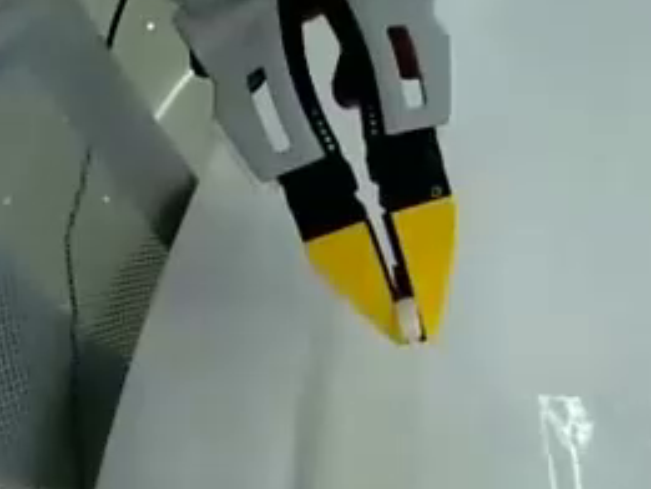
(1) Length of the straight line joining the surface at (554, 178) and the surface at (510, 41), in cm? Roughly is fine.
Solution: approx. 24 centimetres
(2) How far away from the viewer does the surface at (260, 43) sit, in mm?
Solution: approx. 154 millimetres
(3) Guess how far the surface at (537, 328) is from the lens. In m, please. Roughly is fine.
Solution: approx. 0.26 metres
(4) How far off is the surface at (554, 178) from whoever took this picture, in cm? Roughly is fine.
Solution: approx. 35 centimetres
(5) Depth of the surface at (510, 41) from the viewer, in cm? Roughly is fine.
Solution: approx. 51 centimetres
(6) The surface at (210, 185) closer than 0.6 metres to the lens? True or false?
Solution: true
